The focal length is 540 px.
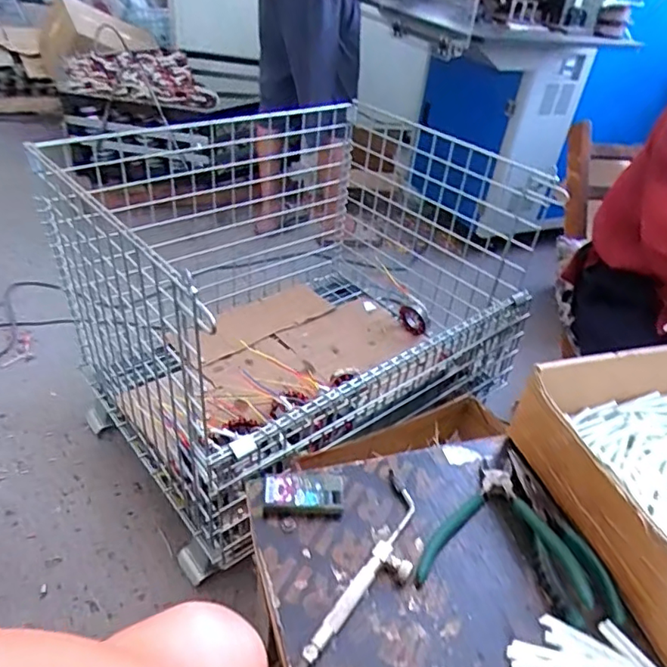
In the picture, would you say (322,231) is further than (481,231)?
Yes

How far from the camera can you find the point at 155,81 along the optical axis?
2193 mm

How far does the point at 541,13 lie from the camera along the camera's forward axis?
1.494m

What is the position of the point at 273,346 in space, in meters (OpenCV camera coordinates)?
(-0.148, 0.033, 1.335)

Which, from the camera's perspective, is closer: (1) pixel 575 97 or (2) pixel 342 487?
(2) pixel 342 487

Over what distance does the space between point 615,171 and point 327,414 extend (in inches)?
31.12

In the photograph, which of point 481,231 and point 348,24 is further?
point 348,24

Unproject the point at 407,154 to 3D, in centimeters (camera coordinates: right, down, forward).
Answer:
(18.4, -44.1, 133.6)

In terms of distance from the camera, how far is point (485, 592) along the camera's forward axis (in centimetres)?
42.2

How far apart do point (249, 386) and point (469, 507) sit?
2.408 feet

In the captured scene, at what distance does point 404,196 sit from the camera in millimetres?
1385

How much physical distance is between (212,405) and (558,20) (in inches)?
54.52

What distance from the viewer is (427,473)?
0.506m

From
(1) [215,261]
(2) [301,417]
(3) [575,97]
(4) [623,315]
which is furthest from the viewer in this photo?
(3) [575,97]

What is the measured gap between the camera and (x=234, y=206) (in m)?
1.287

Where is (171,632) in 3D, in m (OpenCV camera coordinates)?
(-0.098, 0.181, 0.328)

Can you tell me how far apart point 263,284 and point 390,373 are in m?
0.659

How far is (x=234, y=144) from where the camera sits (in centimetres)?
123.9

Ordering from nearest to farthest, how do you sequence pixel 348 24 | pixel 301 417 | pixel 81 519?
pixel 301 417 → pixel 81 519 → pixel 348 24

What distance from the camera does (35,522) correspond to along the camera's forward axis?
3.442 feet

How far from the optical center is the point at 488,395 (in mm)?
1265

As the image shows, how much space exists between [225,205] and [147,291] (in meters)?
0.572

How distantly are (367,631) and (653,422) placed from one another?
359mm
